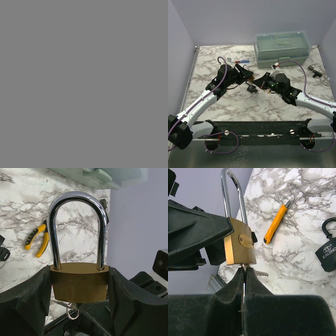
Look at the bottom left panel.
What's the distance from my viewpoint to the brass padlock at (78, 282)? Estimated at 5 inches.
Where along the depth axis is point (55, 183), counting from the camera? Its depth is about 17 inches.
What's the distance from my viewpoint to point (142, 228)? Around 28 inches.
